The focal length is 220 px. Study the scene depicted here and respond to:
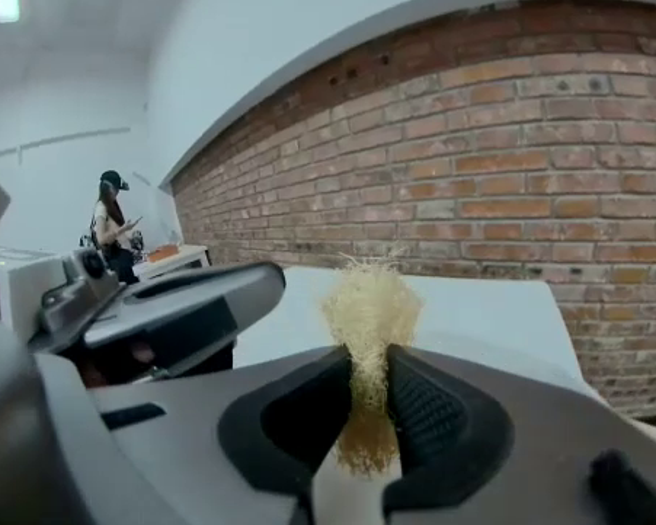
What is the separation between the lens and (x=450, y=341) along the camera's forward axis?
315mm

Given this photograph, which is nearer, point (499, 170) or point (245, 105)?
point (499, 170)

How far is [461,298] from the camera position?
0.409 metres

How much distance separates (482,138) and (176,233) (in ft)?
9.187

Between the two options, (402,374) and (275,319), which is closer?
(402,374)

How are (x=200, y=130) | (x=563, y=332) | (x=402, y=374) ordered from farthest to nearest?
1. (x=200, y=130)
2. (x=563, y=332)
3. (x=402, y=374)

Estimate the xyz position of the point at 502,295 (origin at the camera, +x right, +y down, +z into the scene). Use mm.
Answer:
(357, 79, 370)

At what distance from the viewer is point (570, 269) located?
0.362 meters

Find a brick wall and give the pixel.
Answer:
(600, 143)

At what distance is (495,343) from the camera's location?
0.273m

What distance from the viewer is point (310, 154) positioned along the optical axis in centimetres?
78.2

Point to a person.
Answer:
(114, 218)

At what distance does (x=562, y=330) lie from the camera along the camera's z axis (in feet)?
0.749

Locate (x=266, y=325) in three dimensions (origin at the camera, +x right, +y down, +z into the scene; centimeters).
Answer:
(-14.1, 14.3, 50.2)

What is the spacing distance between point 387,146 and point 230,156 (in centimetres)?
98.2

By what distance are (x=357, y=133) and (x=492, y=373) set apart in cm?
72.4

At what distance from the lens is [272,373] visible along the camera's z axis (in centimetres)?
8.3

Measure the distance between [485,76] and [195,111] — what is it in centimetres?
142.8

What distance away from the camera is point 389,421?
0.337 ft
